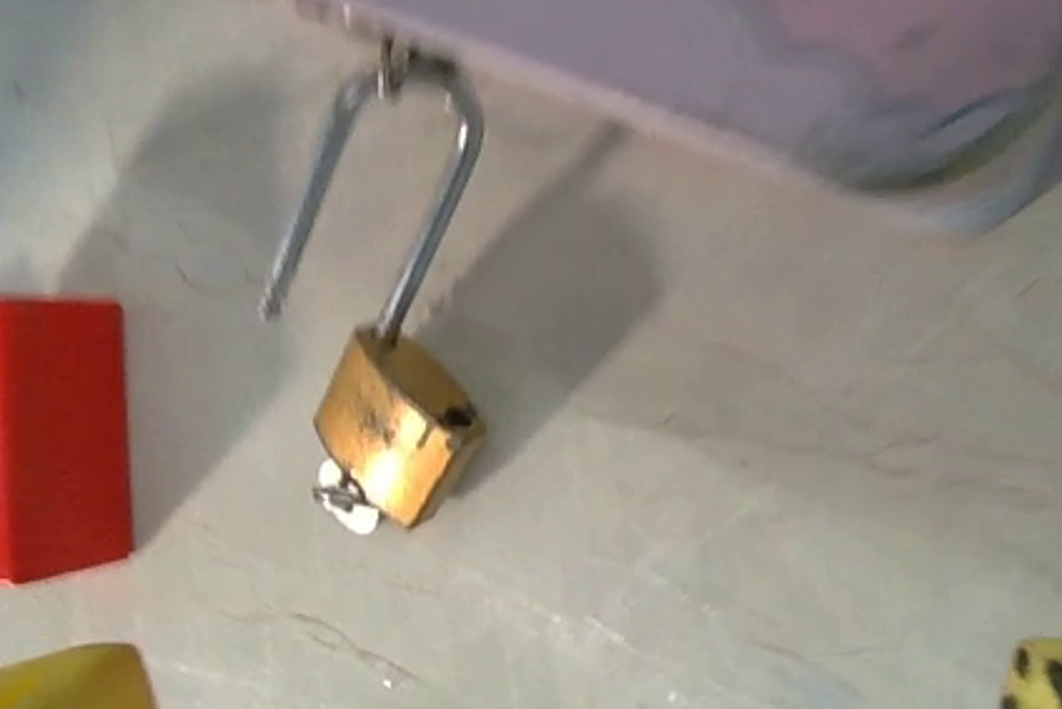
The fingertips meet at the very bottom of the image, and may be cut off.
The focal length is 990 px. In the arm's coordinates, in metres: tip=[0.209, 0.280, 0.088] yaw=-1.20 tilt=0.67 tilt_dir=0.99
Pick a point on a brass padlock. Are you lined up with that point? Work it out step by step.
Brass padlock: at (402, 429)
Going straight down, the gripper lands at: (767, 561)
Offset right in the image: about -0.060 m
Offset up in the image: about 0.021 m
Image right, in the arm's axes = (cos(yaw), sin(yaw)) = (cos(-1.20), sin(-1.20)) = (0.362, -0.932)
Image up, in the arm's axes = (-sin(yaw), cos(yaw)) = (0.932, 0.362)
Move = offset right * image right + offset up * image up = -0.060 * (0.362, -0.932) + 0.021 * (0.932, 0.362) = (-0.002, 0.064) m
New position = tip + move = (0.209, 0.280) + (-0.002, 0.064) = (0.207, 0.344) m
Length of the move = sqrt((-0.002)^2 + 0.064^2) = 0.064 m
Lined up (within 0.02 m)? 0.064 >= 0.02, so no
